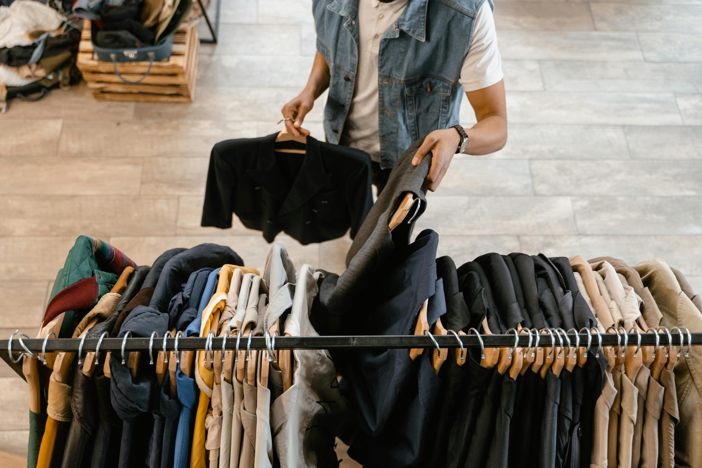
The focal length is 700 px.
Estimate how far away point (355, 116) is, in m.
1.871
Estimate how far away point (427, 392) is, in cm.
140.1
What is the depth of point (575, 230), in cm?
262.0
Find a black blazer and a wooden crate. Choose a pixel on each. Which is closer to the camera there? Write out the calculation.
Black blazer: at (288, 189), depth ≈ 195.9 cm
Wooden crate: at (157, 80), depth ≈ 276.2 cm
Depths: 195.9 < 276.2
Closer to the camera: black blazer
